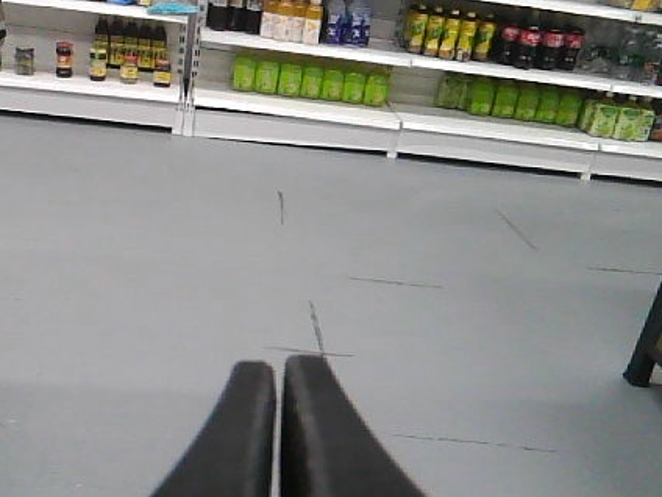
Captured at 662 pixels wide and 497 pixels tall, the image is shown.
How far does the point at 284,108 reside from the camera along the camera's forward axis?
10.418 feet

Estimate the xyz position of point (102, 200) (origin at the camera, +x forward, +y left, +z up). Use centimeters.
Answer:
(240.2, 72.4, 14.9)

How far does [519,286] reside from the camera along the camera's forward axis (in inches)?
92.87

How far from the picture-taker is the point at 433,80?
3556 millimetres

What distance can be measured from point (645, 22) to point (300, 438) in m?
3.592

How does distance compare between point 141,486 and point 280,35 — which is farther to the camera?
point 280,35

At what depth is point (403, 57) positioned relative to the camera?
3.213 metres

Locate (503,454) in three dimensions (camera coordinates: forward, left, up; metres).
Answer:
(1.631, -0.350, -0.419)

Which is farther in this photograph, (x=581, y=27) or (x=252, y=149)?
(x=581, y=27)

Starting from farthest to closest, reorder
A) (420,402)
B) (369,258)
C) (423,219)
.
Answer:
(423,219), (369,258), (420,402)

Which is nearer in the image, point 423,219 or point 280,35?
point 423,219

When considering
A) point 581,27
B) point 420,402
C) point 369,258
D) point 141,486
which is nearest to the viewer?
point 141,486

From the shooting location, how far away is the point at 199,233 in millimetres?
2307

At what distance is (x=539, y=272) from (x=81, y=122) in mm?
1844

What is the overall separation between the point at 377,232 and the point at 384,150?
2.712 feet

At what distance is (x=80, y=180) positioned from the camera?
2517 millimetres

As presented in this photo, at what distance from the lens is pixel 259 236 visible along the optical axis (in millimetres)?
2359

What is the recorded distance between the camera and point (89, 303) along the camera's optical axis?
1.851 m

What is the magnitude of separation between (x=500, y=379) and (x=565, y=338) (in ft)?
1.121

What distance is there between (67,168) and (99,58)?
0.643 metres

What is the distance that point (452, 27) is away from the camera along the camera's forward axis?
3.225 m

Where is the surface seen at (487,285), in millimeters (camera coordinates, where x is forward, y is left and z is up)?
(2335, -464, -109)

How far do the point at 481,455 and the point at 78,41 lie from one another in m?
2.497
